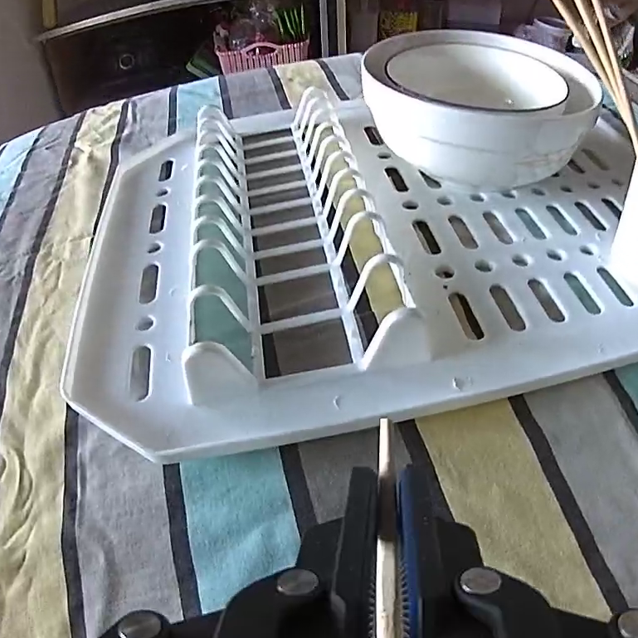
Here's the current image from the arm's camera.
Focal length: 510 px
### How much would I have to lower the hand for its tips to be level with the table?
6.6 cm

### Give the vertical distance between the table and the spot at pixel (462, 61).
6.8 cm

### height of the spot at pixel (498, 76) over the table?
6.1 cm

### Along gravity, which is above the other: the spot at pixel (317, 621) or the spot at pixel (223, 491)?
The spot at pixel (317, 621)

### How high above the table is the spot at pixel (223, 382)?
2.1 cm

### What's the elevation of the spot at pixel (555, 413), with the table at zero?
0.0 cm

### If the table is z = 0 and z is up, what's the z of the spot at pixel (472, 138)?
6.2 cm

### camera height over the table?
19.0 cm

